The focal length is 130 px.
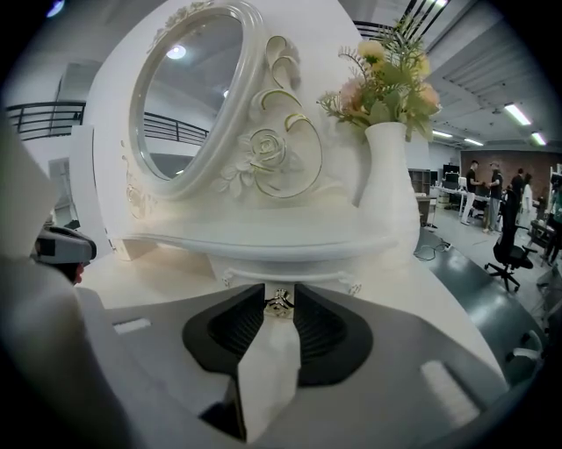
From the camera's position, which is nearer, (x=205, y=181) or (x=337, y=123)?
(x=337, y=123)

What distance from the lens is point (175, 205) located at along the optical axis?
29.7cm

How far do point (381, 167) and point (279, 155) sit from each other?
0.509 feet

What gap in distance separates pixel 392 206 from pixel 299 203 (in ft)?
0.47

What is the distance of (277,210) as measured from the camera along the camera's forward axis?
0.23 m

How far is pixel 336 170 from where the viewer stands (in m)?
0.20

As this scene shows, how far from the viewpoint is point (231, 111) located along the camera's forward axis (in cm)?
18.9

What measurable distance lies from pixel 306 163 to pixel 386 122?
0.13 m

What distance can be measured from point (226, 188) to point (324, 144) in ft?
0.64

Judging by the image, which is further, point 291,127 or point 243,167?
point 243,167

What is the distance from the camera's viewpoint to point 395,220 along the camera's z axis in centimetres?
15.3

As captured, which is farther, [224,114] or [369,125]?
[224,114]

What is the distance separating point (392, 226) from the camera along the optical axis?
156 millimetres

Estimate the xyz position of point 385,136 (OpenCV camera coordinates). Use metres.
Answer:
(0.144, -0.117, 0.135)

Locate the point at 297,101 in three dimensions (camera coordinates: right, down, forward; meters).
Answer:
(0.029, -0.198, 0.173)

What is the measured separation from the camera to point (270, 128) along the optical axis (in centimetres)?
19.3

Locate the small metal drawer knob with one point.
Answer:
(279, 303)

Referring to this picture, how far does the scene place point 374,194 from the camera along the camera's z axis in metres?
0.17
